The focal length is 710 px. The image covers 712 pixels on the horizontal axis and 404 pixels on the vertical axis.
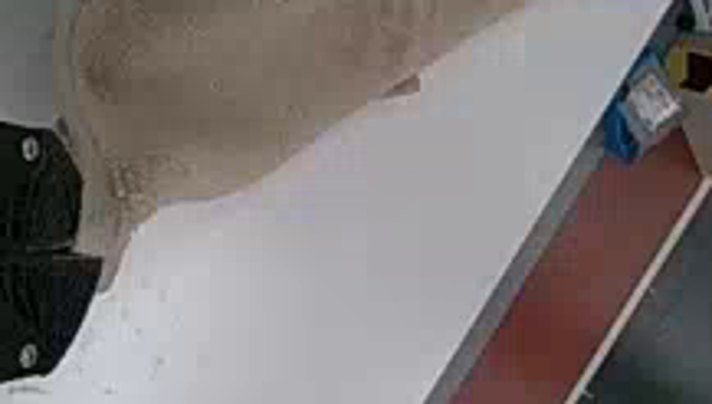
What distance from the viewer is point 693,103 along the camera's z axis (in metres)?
2.420

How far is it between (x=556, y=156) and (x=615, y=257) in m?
2.306

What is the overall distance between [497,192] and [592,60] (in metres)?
0.124

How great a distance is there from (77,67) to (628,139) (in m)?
2.171

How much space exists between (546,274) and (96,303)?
2178 mm

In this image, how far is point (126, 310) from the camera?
344 mm

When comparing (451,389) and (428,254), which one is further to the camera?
(451,389)

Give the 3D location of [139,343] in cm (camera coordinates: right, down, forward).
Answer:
(-11.0, 7.2, 35.6)

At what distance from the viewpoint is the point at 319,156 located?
15.49 inches

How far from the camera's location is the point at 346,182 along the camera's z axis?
0.413 metres

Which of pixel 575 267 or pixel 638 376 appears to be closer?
pixel 575 267

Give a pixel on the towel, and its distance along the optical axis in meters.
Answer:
[241, 67], 0.326 meters

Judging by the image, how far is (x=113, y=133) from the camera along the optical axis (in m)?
0.292

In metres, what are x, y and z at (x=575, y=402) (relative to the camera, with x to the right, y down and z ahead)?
(0.924, 0.845, 2.974)

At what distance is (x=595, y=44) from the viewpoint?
53.5cm

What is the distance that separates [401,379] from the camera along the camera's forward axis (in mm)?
525

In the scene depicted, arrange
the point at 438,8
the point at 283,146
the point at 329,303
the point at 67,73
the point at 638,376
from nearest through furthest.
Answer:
the point at 67,73
the point at 283,146
the point at 438,8
the point at 329,303
the point at 638,376

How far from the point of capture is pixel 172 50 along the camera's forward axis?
30.0 cm
